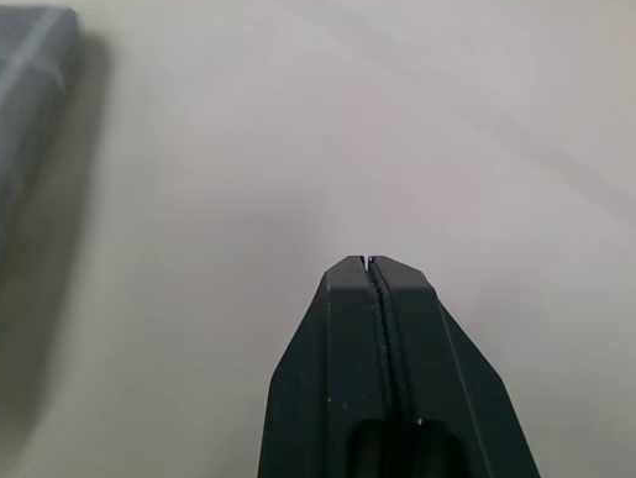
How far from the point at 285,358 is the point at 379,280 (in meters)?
0.021

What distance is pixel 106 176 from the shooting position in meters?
0.160

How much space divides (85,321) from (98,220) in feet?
0.119

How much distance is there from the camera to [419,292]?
7.4 cm

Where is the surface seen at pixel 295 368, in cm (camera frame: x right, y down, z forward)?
(-0.3, 1.7, 6.4)

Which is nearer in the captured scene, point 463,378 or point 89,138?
point 463,378

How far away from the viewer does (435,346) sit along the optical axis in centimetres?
6.5

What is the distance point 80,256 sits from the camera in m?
0.140

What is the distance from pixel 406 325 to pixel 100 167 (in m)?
0.131

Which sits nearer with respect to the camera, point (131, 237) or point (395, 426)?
point (395, 426)

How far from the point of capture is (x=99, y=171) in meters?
0.160

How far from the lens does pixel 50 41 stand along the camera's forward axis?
0.174 metres

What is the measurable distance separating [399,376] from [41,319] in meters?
0.103

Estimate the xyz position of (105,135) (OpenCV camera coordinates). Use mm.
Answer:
(-75, -36, 170)

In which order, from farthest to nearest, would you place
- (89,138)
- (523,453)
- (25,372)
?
(89,138) > (25,372) > (523,453)

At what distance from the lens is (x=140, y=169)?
165mm

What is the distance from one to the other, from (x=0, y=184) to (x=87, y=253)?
1.14 inches

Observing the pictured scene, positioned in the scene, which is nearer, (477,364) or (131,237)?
(477,364)

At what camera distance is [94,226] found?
0.147 metres

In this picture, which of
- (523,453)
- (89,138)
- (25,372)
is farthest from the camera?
(89,138)

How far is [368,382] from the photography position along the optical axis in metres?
0.061

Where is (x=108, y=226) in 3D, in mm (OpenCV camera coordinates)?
(-64, -4, 148)
